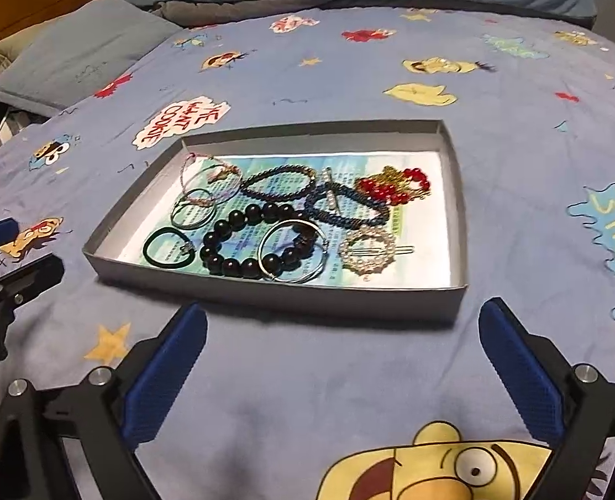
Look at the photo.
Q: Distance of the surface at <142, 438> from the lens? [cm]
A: The depth of the surface at <142, 438> is 6.7cm.
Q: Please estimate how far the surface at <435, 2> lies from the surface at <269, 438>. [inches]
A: The distance separating the surface at <435, 2> and the surface at <269, 438> is roughly 47.2in.
